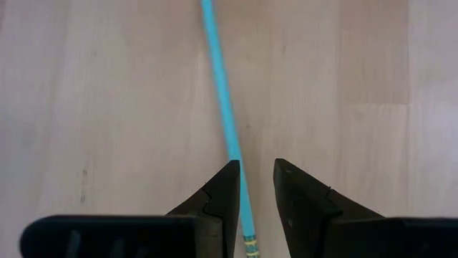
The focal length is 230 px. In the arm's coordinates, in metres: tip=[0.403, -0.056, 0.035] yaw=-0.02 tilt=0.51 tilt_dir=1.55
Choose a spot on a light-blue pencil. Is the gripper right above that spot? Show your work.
Light-blue pencil: at (234, 153)
Where the gripper would land: (247, 171)
Offset right in the image ≈ -0.008 m
Offset up in the image ≈ 0.011 m
Image right, in the arm's axes = (cos(yaw), sin(yaw)) = (cos(-0.02), sin(-0.02)) = (1.000, -0.020)
Image up, in the arm's axes = (-sin(yaw), cos(yaw)) = (0.020, 1.000)
Move = offset right · image right + offset up · image up = -0.008 · (1.000, -0.020) + 0.011 · (0.020, 1.000) = (-0.008, 0.011) m
Goal = tip + move = (0.403, -0.056) + (-0.008, 0.011) = (0.395, -0.045) m
Distance to move = √((-0.008)² + 0.011²) = 0.014 m
Lined up (within 0.02 m)? 0.014 < 0.02, so yes
